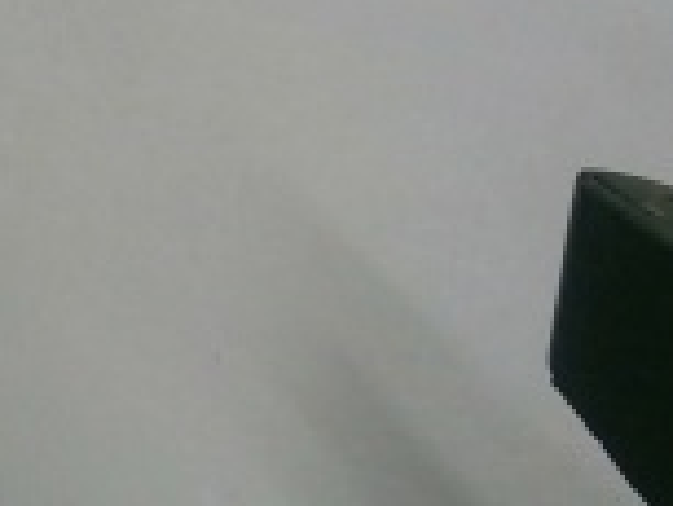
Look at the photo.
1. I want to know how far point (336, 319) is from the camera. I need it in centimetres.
17.0 cm
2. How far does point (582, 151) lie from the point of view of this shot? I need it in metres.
0.181 m
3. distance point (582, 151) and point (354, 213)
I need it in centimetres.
4.2 cm
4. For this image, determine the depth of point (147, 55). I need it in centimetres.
21.2 cm
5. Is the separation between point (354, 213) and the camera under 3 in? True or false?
false
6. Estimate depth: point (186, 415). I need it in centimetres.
16.4 cm
